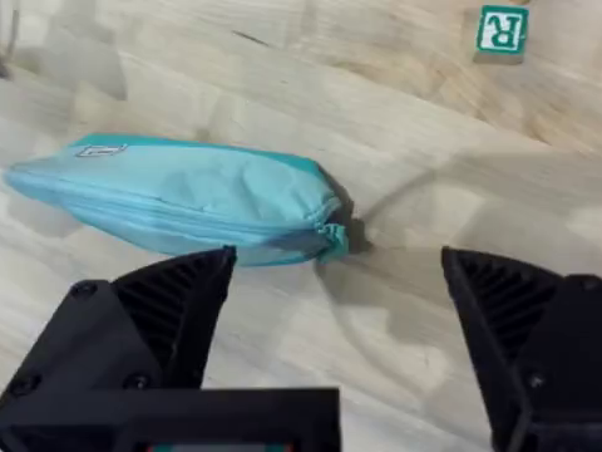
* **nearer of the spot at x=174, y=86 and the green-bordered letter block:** green-bordered letter block
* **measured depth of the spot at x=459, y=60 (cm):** 32
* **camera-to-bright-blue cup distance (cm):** not found
